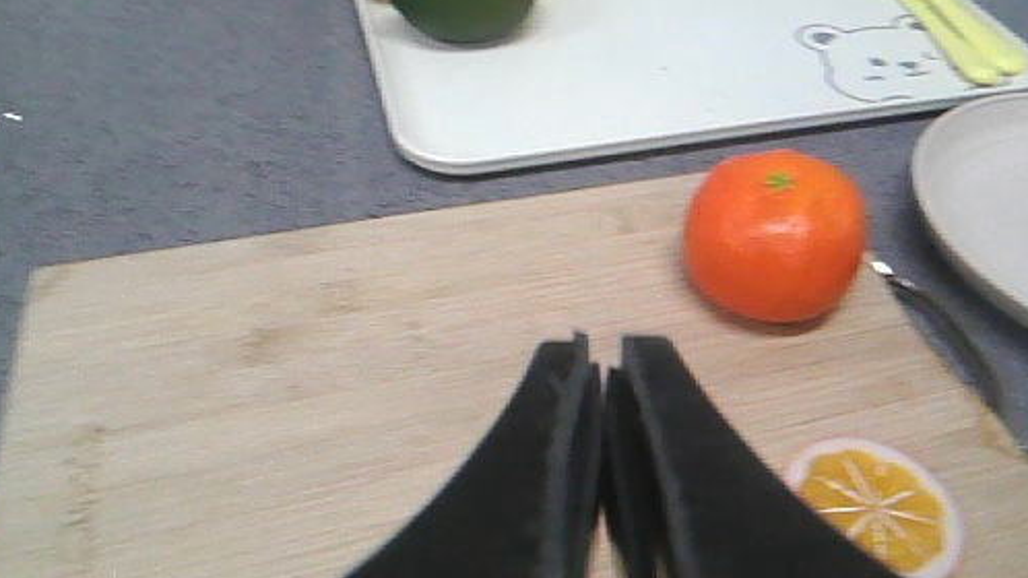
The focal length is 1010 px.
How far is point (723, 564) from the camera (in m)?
0.071
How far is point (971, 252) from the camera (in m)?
0.463
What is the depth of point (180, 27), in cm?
57.9
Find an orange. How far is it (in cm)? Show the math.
Pixel: (777, 219)
Edge pixels: (691, 207), (859, 263)
Size in the image = √((859 - 691)² + (263 - 207)²) = 177 px
Actual size ≈ 6.6 cm
Distance = focal length × actual size / size in the image = 1010 × 6.6 / 177 = 37.7 cm
